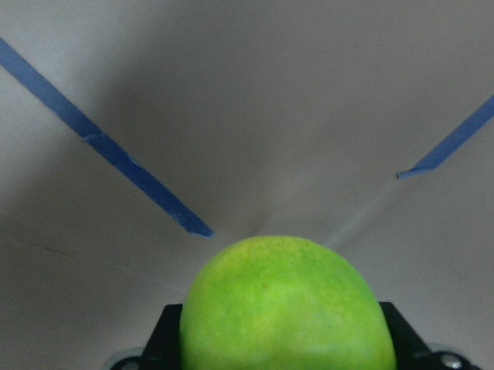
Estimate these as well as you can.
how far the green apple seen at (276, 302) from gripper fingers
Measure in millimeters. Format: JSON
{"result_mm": 28}

